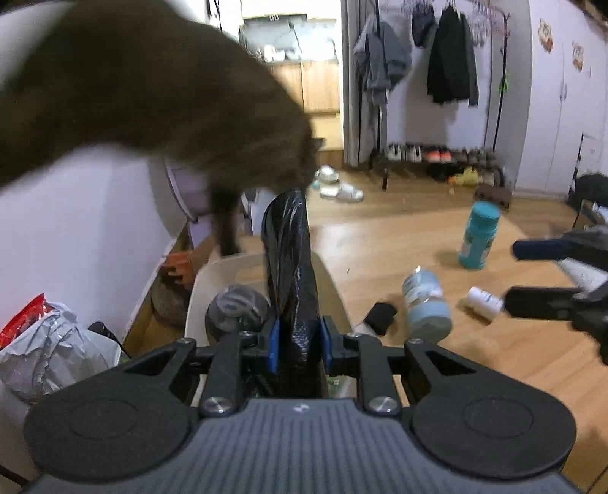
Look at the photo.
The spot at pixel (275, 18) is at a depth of 259 centimetres.
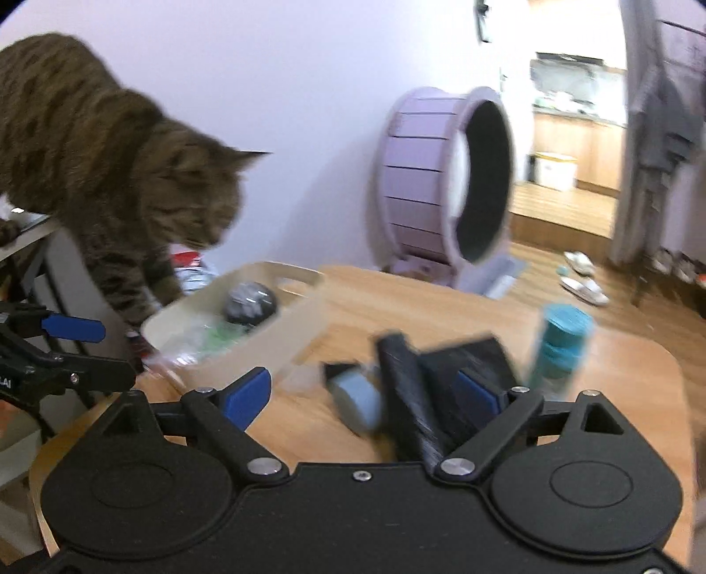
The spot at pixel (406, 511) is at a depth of 4 centimetres.
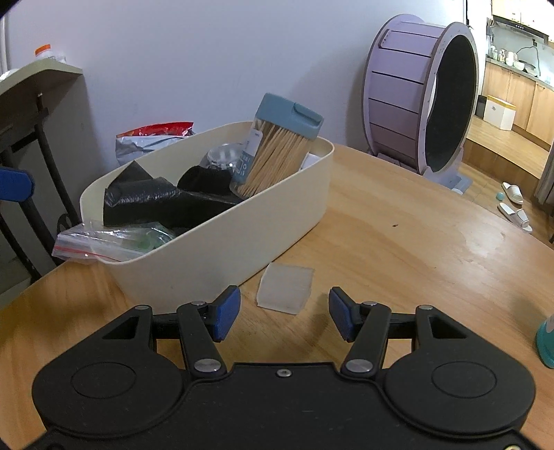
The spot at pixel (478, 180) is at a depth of 133 centimetres.
